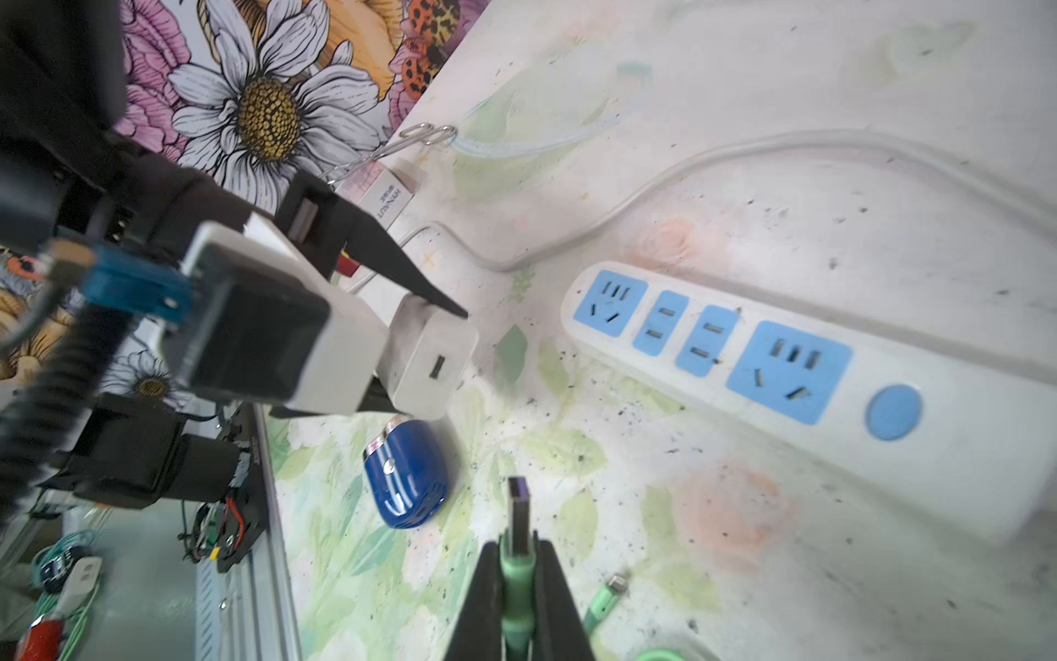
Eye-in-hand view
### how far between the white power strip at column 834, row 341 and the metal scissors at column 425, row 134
0.530 m.

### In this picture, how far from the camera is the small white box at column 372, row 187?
0.454 m.

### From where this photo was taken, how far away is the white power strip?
0.150 m.

